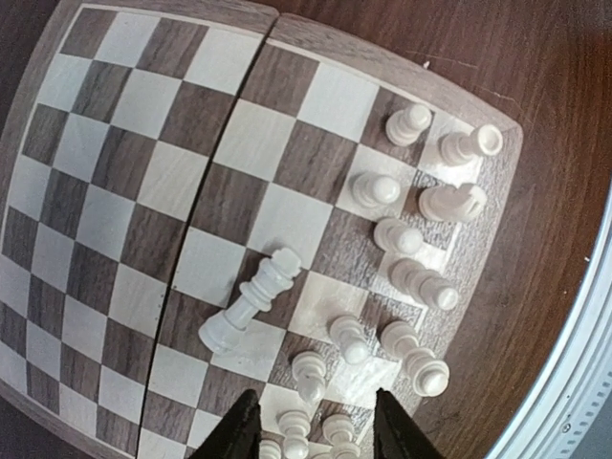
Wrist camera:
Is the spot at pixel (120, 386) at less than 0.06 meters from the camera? no
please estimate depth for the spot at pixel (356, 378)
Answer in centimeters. 15.1 centimeters
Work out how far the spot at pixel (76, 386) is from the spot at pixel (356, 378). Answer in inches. 6.4 inches
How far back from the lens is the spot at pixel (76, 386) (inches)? 5.5 inches
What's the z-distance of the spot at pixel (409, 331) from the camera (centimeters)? 13.9 centimeters
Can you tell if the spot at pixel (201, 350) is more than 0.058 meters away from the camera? yes
